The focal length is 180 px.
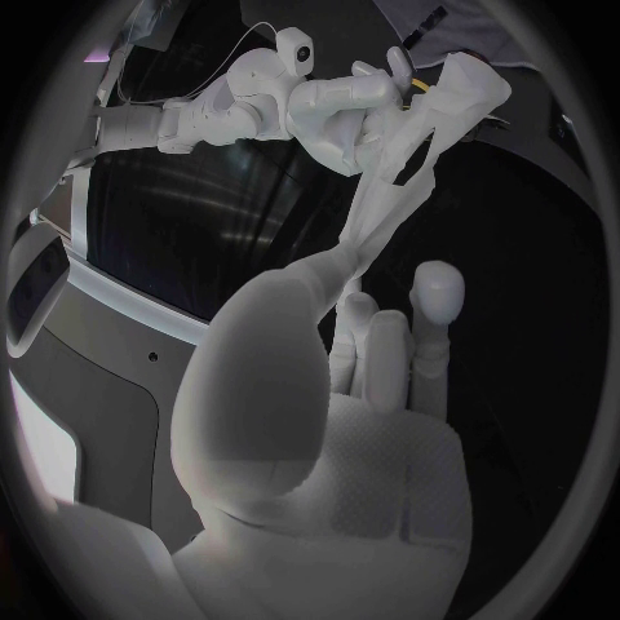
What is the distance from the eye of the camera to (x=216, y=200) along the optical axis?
36.36 inches

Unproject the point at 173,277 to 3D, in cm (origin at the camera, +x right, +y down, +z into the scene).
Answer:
(-101.5, -20.5, 105.2)

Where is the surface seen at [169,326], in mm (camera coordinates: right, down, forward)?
(-1050, 83, 1054)

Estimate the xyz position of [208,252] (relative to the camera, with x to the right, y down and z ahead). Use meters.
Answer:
(-0.705, -0.324, 1.058)

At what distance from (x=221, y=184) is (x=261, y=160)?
26.8 centimetres

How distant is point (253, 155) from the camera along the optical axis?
0.868 meters

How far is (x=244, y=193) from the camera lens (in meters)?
0.958

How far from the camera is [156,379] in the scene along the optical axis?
0.836 meters

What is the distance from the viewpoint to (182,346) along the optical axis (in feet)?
3.432

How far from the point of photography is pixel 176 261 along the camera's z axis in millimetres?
1009

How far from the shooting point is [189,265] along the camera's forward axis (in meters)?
1.054

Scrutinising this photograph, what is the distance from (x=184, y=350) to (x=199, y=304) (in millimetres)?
319

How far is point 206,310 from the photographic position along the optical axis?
4.118 ft

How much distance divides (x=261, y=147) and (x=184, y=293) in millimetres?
991

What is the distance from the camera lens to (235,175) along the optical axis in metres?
0.888
